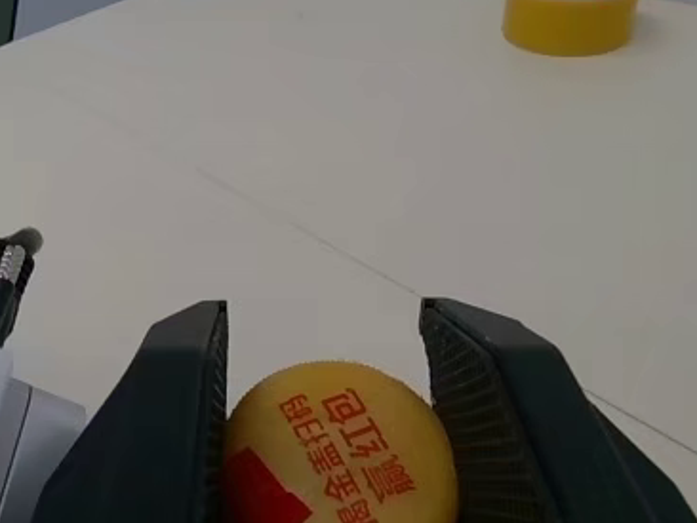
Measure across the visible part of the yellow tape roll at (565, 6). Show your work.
Real size ≈ 8.2 cm
Endpoints: (507, 0), (632, 14)
Size in the image = sqrt((632 - 507)^2 + (14 - 0)^2) = 126 px
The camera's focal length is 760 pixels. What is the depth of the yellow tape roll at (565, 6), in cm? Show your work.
Depth = focal length * real size / size in the image = 760 * 8.2 / 126 = 49.5 cm
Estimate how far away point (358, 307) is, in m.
0.327
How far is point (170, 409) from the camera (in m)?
0.071
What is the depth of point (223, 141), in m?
0.460
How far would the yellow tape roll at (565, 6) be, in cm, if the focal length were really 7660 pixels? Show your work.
Depth = focal length * real size / size in the image = 7660 * 8.2 / 126 = 498.5 cm
